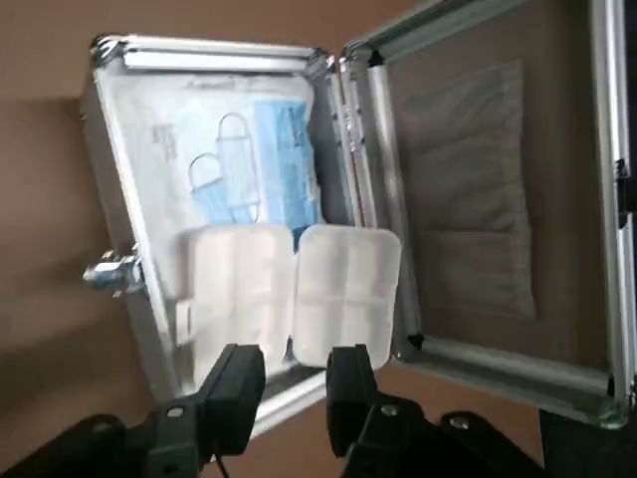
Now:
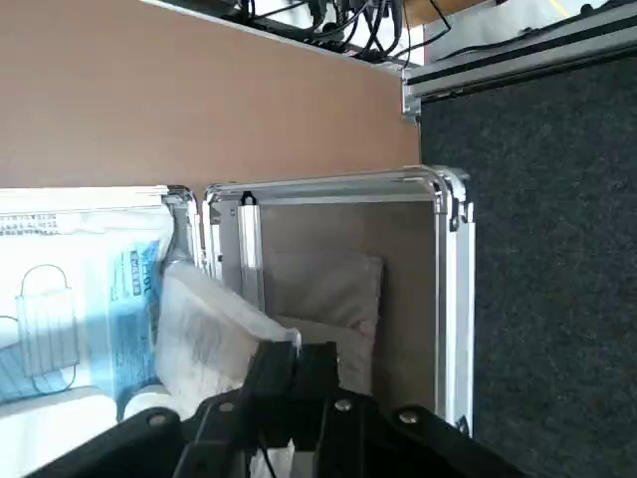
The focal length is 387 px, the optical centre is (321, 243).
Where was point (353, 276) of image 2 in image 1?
[491, 84]
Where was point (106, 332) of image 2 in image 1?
[277, 177]
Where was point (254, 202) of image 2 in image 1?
[381, 62]
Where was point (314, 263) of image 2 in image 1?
[447, 92]
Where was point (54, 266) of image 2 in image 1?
[237, 116]
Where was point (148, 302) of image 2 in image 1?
[303, 155]
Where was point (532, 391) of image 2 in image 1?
out of view
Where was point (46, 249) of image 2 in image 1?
[231, 101]
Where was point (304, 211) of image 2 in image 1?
[432, 50]
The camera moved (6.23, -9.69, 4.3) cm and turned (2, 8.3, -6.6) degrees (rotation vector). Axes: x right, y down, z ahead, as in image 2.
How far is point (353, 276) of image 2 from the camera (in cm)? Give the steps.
Same point in image 1: (491, 84)
Lens distortion: small
Corrected for the turn = (491, 84) rotated by (-2, -8.3, 6.6) degrees = (441, 123)
Disparity in y = 123 − 276 = -153 px
Pixels from centre = 123 − 243 = -120 px
Depth = (focal length × move down − pixels from centre × move ahead) ÷ disparity = (387 × (-9.69) − (-120) × 4.3) ÷ (-153) = (-3750.03 − (-516)) ÷ (-153) = -3234.03 ÷ (-153) = 21.1 cm
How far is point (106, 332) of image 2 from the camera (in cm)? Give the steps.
Same point in image 1: (277, 177)
Lens distortion: small
Corrected for the turn = (277, 177) rotated by (-2, -8.3, 6.6) degrees = (227, 181)
Disparity in y = 181 − 332 = -151 px
Pixels from centre = 181 − 243 = -62 px
Depth = (focal length × move down − pixels from centre × move ahead) ÷ disparity = (387 × (-9.69) − (-62) × 4.3) ÷ (-151) = (-3750.03 − (-266.6)) ÷ (-151) = -3483.43 ÷ (-151) = 23.1 cm
